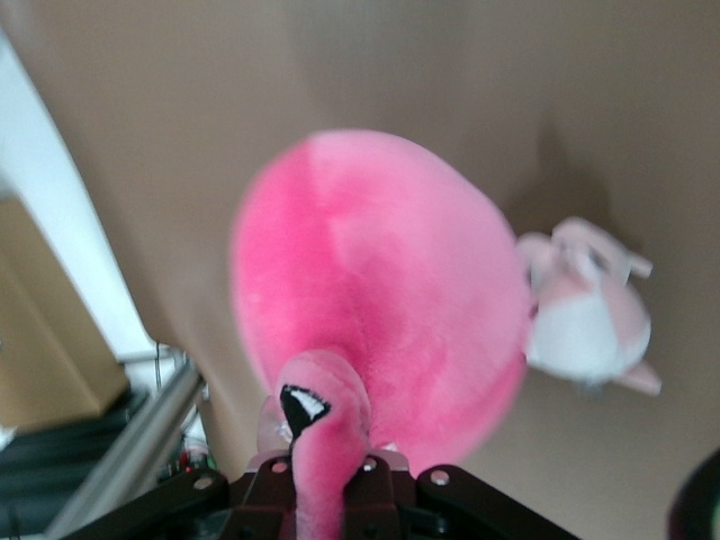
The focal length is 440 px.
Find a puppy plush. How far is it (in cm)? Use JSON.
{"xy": [587, 312], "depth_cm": 36.5}
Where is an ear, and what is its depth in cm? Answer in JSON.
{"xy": [541, 251], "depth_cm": 45.3}
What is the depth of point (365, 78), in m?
0.43
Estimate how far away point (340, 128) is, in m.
0.46
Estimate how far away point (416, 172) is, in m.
0.18
